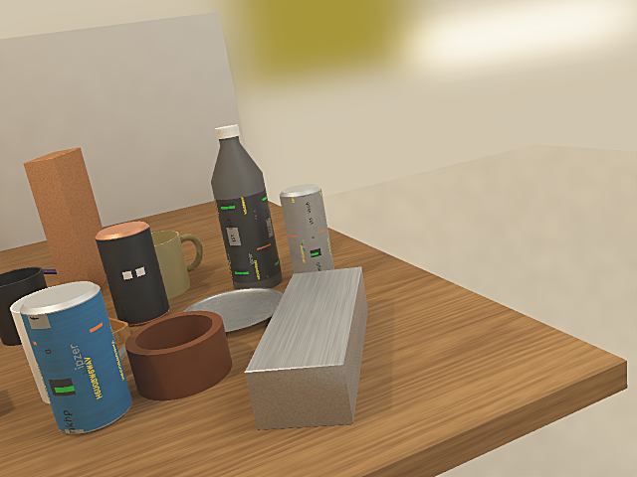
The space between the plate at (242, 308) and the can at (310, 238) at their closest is 0.024 m.
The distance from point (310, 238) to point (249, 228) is 0.090 m.
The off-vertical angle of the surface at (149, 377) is 0°.
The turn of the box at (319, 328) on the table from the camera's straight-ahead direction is 11°.
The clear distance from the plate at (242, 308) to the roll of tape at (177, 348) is 0.023 m.
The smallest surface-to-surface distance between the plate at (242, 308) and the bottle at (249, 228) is 0.005 m.
